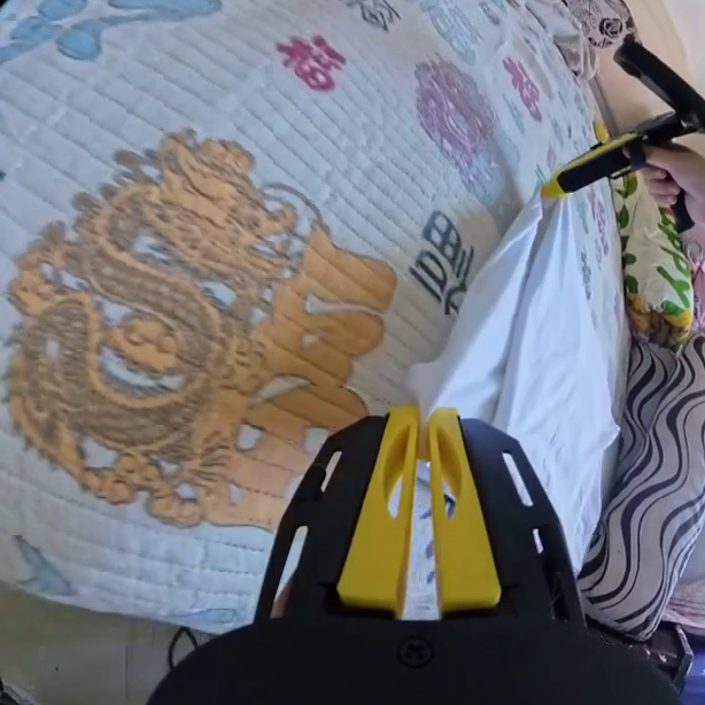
**Question:** Compute the depth of point [416, 319] in camera coordinates. In metres, please. Tell me briefly.
**Answer:** The z-distance from the camera to point [416, 319] is 0.199 meters.

**Question:** Compute the depth of point [642, 280] in camera coordinates. In metres, please. Tell me briefly.
**Answer:** The z-distance from the camera to point [642, 280] is 0.745 meters.

**Question:** Compute the depth of point [233, 322] in camera coordinates. In metres, please. Tell me briefly.
**Answer:** The z-distance from the camera to point [233, 322] is 0.136 meters.

